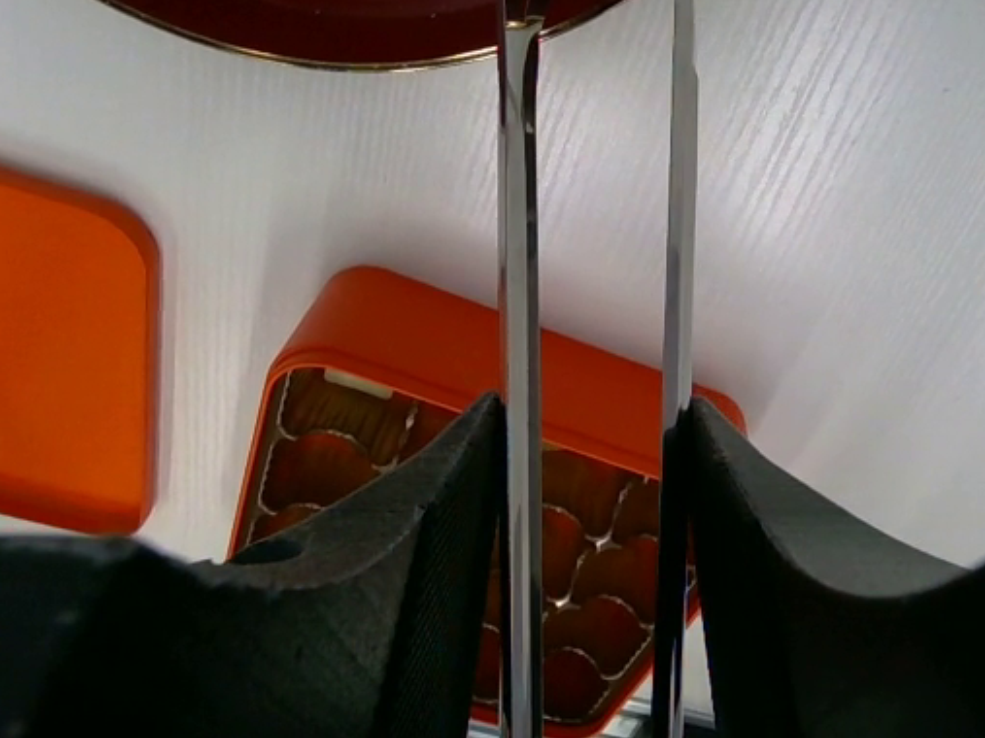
Q: From the middle of the image, which direction, left or right, should a sideways sweep go so that it meets the orange lid at (70, 261) on its way to the border?
A: Left
Q: If someone wants the gripper to back off from the orange lid at (70, 261), which way, right or left, should they move it in the camera's view?
A: Right
